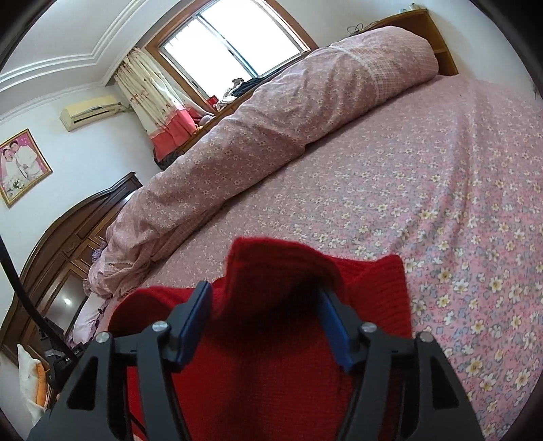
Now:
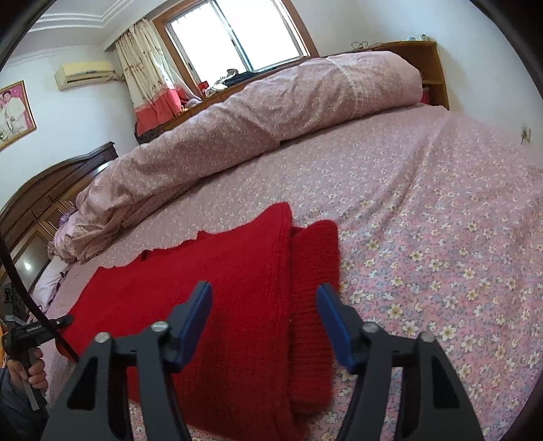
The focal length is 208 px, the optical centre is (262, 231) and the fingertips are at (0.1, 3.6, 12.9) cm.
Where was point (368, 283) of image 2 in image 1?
[445, 332]
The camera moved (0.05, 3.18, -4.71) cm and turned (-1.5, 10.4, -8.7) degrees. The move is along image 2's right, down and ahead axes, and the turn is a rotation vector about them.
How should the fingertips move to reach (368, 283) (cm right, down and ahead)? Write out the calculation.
Match in image 1: (445, 332)
Lens distortion: too large to triangulate
Depth by eye ≈ 13.9 cm
Right of the camera ≈ 8.1 cm
Down from the camera ≈ 3.9 cm
Offset = (right, down, depth) − fingertips = (8.1, 3.9, 13.9) − (0.1, 3.6, 12.9) = (8.0, 0.3, 1.0) cm
Would closing now pinch that exact spot? no
